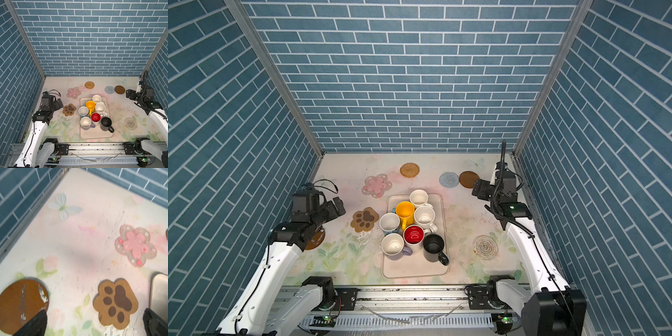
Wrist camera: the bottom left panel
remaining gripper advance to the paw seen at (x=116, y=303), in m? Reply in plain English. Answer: To be level with the paw seen at (x=116, y=303), the gripper must still advance 0.128 m.
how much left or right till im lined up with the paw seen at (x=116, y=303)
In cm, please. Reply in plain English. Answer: The left-right offset of the paw seen at (x=116, y=303) with respect to the end effector is 6.1 cm to the right.
